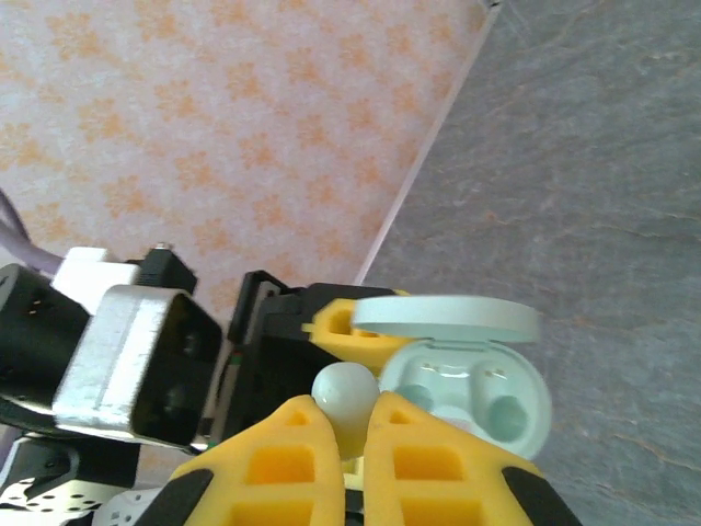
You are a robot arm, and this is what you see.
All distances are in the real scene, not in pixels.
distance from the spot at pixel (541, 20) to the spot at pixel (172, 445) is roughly 70.7 centimetres
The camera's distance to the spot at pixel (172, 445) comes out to 12.8 centimetres.
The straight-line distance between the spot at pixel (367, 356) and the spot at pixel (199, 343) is 6.5 centimetres.
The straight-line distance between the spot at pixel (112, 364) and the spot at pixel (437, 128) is 66.3 centimetres.
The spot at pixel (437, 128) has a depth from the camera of 69.7 centimetres.
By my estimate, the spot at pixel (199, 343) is 13.9 centimetres from the camera.
